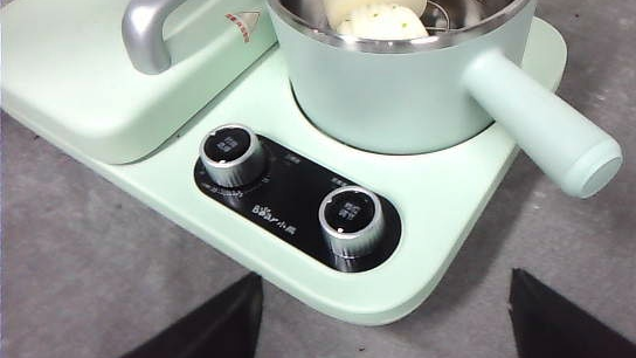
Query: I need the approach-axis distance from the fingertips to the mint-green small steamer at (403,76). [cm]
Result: 15.6
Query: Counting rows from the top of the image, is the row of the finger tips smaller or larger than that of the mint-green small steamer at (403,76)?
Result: larger
